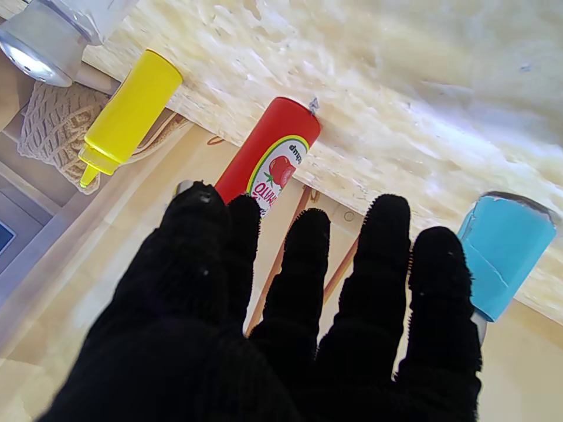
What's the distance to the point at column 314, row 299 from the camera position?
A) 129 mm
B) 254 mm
A
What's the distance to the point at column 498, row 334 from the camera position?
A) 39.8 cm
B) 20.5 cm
A
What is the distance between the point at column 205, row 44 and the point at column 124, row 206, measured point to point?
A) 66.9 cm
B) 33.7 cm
B
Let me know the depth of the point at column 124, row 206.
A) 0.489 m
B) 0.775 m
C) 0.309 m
A
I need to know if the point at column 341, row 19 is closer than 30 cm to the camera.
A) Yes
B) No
A
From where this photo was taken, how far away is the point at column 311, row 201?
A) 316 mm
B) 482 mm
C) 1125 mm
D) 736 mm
B
